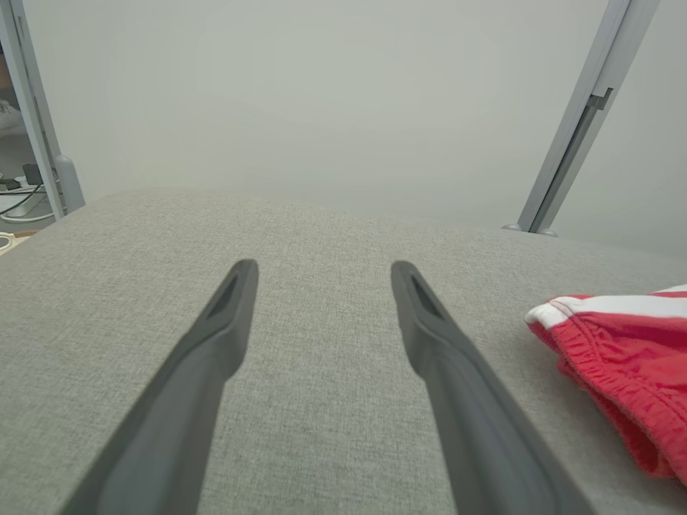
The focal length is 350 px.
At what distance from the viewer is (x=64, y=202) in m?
0.87

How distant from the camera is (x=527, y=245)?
36.6 centimetres

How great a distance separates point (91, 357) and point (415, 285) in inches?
7.84

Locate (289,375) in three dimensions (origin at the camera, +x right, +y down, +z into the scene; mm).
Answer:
(-31, 67, 199)

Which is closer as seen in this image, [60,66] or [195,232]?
[195,232]

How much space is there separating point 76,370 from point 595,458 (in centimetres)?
27.7

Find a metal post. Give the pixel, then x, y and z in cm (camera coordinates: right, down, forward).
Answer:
(564,144), at (38.6, -19.8, 60.6)

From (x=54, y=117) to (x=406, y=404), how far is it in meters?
0.90

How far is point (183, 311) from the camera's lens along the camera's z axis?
0.761ft

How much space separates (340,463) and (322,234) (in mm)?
213

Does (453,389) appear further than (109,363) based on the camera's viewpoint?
No

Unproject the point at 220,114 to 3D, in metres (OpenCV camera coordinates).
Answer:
(-0.233, -0.273, 0.649)

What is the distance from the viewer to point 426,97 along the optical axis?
1.934ft

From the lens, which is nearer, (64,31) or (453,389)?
(453,389)

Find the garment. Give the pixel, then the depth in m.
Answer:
[679, 357], 0.173 m

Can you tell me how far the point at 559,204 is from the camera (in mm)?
663

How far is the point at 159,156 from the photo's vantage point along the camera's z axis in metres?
0.71

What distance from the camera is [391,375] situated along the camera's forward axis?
20.5cm

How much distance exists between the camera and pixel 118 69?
24.61 inches
